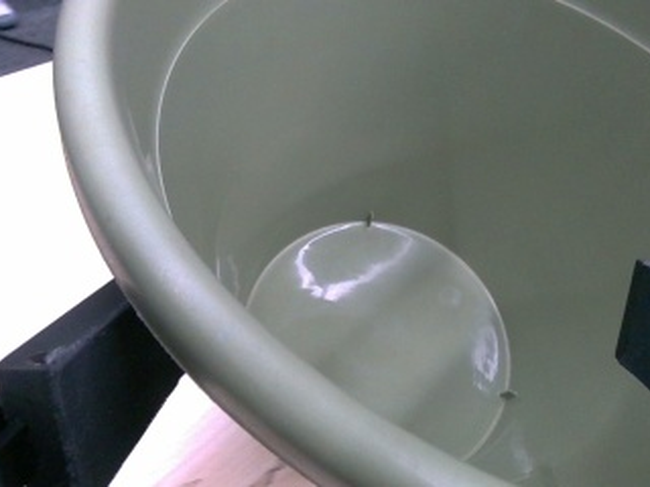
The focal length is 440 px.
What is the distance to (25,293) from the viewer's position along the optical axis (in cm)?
26.1

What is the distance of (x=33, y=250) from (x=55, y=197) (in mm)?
40

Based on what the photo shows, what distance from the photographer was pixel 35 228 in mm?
284

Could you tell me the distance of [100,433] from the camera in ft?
0.209

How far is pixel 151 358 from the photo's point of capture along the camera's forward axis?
7.4cm

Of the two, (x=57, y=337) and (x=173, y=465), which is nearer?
(x=57, y=337)

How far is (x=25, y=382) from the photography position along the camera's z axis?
55mm

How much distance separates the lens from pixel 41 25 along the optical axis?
140.6cm

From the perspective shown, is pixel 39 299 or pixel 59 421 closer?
pixel 59 421

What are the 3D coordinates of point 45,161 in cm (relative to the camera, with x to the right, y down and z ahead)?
(-18.6, -5.5, 31.2)

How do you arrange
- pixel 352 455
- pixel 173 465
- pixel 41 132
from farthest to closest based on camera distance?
1. pixel 41 132
2. pixel 173 465
3. pixel 352 455

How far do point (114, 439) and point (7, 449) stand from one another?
1.5cm

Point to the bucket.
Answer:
[360,305]

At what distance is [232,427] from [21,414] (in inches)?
7.57

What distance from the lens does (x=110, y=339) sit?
0.065 m

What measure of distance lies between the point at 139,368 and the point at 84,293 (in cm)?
22.1

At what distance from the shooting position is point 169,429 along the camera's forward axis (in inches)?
9.05

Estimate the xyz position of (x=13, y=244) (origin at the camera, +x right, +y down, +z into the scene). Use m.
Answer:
(-0.183, 0.001, 0.276)
